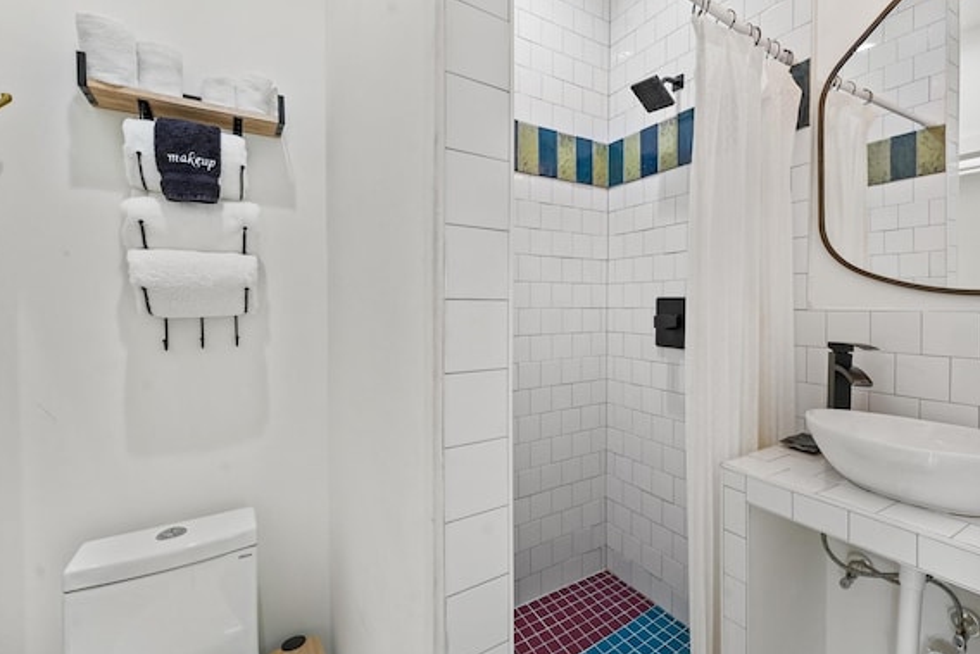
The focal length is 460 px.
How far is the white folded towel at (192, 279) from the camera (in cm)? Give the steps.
Edges: (128, 277), (258, 277)
Physical size ≈ 36.8 cm
Size in pixels = 258 − 128 = 130 px
Distance = focal length × physical size ÷ size in pixels = 460 × 36.8 ÷ 130 = 130.2 cm
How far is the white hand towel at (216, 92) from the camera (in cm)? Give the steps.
Edges: (200, 92), (235, 92)
Physical size ≈ 10.3 cm
Size in pixels = 235 − 200 = 35 px
Distance = focal length × physical size ÷ size in pixels = 460 × 10.3 ÷ 35 = 135.4 cm
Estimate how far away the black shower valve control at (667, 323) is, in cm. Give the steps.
Edges: (670, 297), (669, 348)
Physical size ≈ 21.8 cm
Size in pixels = √((670 − 669)² + (348 − 297)²) = 51 px
Distance = focal length × physical size ÷ size in pixels = 460 × 21.8 ÷ 51 = 196.6 cm
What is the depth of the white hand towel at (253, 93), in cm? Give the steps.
Edges: (235, 96), (278, 96)
Physical size ≈ 13.1 cm
Size in pixels = 278 − 235 = 43 px
Distance = focal length × physical size ÷ size in pixels = 460 × 13.1 ÷ 43 = 140.1 cm
